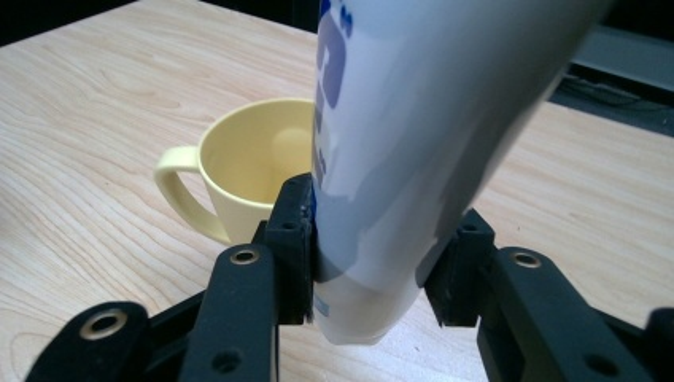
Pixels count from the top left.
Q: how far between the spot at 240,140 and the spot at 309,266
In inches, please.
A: 6 in or so.
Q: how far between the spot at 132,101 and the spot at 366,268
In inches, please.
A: 16 in or so.
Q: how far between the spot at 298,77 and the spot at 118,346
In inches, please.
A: 16 in or so.
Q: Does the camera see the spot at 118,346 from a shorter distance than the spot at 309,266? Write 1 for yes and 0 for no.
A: 1
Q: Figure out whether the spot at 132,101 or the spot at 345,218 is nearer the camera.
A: Going with the spot at 345,218.
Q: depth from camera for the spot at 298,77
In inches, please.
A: It's roughly 17 in from the lens.
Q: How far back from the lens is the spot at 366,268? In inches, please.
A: About 3 in.
